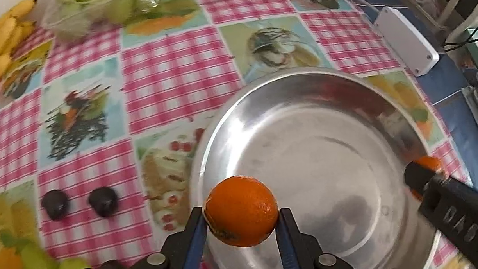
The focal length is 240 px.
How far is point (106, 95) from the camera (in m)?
0.228
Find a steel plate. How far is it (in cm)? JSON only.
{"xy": [322, 137], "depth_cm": 22.1}
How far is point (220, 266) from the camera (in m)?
0.145
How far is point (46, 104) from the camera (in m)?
0.221
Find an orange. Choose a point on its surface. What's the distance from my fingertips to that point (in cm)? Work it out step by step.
Where the fingertips would meet: at (238, 213), depth ≈ 13.1 cm
Orange: at (241, 207), depth ≈ 10.2 cm
Forward = object depth - fingertip depth = 10.2 - 13.1 = -2.9 cm
Right of the fingertips ≈ 0.2 cm
Down from the fingertips ≈ -1.0 cm
Total distance = √(forward² + right² + down²) = √((-2.9)² + 0.2² + (-1.0)²) = 3.1 cm
